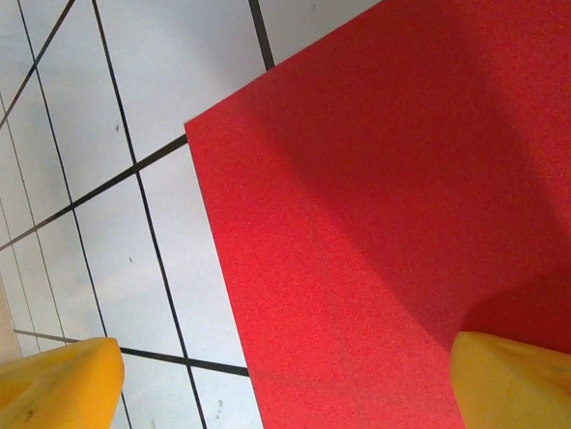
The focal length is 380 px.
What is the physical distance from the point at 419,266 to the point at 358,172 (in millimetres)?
30

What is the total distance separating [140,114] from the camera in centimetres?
17.6

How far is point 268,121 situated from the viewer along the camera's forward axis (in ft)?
0.41

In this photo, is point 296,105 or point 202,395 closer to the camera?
point 296,105

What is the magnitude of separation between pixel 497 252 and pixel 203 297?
12.1 centimetres

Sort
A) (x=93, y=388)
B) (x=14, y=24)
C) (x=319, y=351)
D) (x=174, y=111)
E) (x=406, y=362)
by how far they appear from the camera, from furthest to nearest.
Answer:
(x=14, y=24) > (x=174, y=111) > (x=319, y=351) > (x=406, y=362) > (x=93, y=388)

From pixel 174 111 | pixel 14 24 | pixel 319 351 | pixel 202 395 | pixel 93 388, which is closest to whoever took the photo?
pixel 93 388

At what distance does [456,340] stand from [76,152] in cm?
23.3

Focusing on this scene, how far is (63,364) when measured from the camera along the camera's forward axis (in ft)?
0.25

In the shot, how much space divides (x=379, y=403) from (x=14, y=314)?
48.8 cm

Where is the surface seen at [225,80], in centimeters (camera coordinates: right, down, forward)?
(-2.1, -4.7, 13.5)

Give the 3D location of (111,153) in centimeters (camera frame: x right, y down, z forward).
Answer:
(-9.4, -3.3, 20.3)

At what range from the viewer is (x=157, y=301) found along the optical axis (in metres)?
0.20

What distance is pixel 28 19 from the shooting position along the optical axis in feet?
0.81

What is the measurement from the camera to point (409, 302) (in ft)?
0.34

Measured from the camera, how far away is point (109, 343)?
0.09 meters

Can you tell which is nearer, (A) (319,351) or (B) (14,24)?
(A) (319,351)

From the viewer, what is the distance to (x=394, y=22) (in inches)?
3.64

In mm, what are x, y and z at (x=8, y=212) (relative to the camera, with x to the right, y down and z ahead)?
(-282, -2, 377)

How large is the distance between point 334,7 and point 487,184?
2.38 inches

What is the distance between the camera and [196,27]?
0.14m

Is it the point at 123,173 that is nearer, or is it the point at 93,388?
the point at 93,388

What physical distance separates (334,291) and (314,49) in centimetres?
7.2
